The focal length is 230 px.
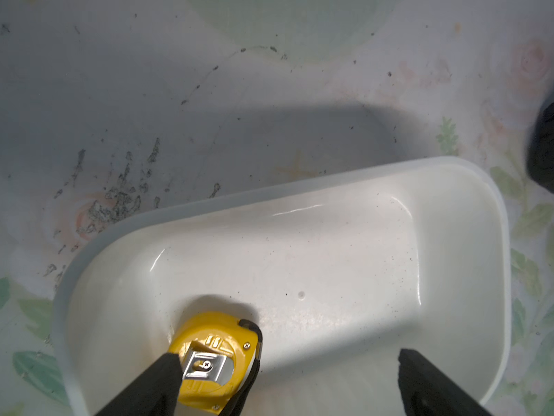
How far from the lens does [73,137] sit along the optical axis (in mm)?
151

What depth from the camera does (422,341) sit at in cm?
19.4

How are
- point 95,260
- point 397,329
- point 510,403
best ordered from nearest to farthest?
point 95,260 → point 397,329 → point 510,403

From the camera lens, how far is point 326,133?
17.9cm

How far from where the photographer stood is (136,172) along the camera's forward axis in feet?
0.52

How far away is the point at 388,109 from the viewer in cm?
18.7

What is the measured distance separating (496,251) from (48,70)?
0.29 m

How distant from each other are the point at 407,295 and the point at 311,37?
21.0cm

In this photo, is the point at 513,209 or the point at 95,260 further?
the point at 513,209

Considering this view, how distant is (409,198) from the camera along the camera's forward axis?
0.20 m

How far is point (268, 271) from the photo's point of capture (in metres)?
0.18

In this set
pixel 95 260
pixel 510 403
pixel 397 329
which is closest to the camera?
pixel 95 260

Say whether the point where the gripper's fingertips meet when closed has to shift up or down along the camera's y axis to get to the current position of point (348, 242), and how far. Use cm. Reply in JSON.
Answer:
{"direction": "up", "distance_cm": 2.9}

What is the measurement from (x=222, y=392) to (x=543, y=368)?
0.36 meters

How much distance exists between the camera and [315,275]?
0.598 ft

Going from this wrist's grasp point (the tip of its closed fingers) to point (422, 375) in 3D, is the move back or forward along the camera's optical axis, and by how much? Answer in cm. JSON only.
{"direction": "back", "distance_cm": 2.2}

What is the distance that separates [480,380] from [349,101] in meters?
0.21

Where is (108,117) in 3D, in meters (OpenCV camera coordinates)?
(-0.104, -0.052, 0.154)

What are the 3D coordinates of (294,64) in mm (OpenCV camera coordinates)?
(13, -95, 172)

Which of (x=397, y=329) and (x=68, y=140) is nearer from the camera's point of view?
(x=68, y=140)

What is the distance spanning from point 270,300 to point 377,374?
0.361 ft

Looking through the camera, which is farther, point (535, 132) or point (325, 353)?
point (535, 132)

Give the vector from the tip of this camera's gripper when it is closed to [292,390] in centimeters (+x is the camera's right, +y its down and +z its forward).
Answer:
(0.8, 7.9, 8.5)

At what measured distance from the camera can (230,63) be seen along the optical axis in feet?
0.54

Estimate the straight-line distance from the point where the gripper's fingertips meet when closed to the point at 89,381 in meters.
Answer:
0.10

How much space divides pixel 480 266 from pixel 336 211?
0.344 ft

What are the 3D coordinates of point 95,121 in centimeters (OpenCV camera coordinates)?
(-11.2, -4.9, 15.3)
